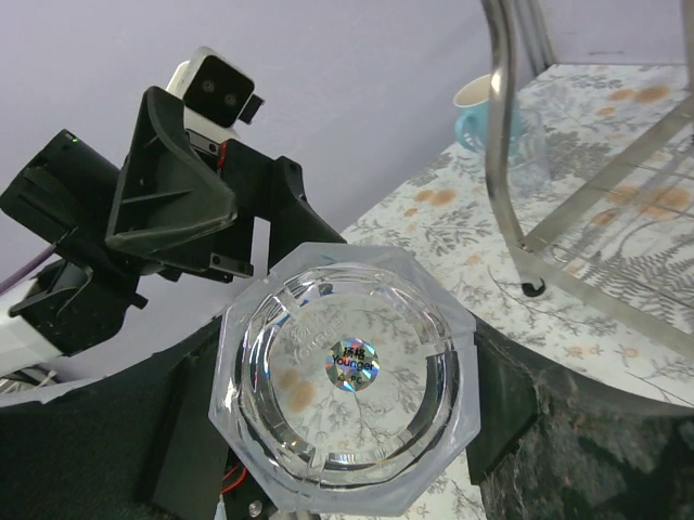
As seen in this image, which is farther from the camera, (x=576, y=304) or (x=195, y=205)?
(x=576, y=304)

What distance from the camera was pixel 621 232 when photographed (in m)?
0.437

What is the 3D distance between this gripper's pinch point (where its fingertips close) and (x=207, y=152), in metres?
0.196

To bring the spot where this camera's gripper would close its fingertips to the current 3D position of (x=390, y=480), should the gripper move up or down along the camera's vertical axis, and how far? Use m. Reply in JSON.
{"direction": "down", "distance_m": 0.029}

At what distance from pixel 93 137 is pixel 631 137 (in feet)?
2.307

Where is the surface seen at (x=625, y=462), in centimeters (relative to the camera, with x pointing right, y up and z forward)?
(3.6, -2.6, 5.5)

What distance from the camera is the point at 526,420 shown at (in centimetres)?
8.4

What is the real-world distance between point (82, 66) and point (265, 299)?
601mm

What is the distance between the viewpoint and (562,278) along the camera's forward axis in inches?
14.04

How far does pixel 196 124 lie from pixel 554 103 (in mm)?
590

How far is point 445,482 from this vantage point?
13.96 inches

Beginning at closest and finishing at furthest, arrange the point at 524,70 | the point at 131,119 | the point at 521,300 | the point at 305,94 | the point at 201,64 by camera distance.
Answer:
the point at 201,64
the point at 521,300
the point at 131,119
the point at 305,94
the point at 524,70

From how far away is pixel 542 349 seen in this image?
0.393 m

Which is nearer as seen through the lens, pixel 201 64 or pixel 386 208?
pixel 201 64

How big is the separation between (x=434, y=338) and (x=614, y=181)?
408 millimetres

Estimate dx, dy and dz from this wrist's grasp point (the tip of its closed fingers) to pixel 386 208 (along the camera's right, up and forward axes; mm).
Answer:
(60, 113, 559)

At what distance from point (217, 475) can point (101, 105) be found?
603 mm

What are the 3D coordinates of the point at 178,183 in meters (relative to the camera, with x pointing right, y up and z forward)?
(-0.093, 0.044, 0.227)

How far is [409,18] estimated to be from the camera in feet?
2.220

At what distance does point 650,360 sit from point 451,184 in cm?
38.8

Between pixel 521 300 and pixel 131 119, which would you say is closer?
pixel 521 300

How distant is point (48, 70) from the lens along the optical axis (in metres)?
0.528

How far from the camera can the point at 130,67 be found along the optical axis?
0.559 m

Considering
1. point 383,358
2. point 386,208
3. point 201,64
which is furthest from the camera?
point 386,208

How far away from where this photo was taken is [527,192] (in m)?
0.555

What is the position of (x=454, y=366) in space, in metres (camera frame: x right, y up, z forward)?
(0.025, -0.025, 0.102)

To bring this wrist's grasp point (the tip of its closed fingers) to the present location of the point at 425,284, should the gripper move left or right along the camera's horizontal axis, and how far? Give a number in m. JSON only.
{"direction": "right", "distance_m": 0.020}
